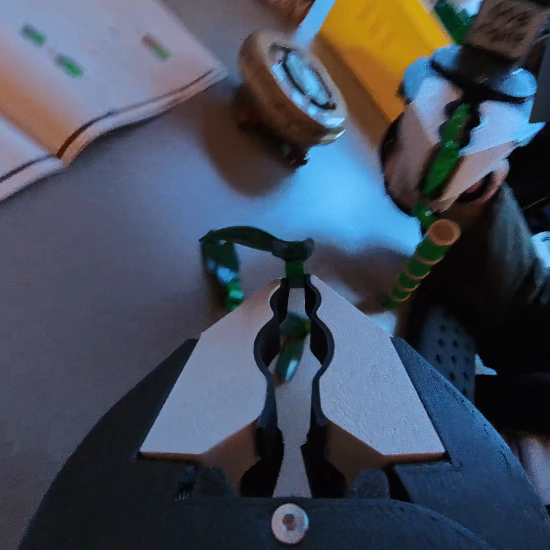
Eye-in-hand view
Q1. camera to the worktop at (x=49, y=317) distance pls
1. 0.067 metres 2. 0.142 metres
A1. 2.

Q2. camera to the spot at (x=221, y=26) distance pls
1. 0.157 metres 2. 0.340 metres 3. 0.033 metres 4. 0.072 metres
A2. 2.

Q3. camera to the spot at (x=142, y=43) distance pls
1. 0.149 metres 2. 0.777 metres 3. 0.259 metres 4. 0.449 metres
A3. 3.

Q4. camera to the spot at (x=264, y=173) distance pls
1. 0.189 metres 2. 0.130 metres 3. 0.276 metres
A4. 3.

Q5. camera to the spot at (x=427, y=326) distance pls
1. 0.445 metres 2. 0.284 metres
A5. 2.

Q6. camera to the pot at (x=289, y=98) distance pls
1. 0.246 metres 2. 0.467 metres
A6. 1.

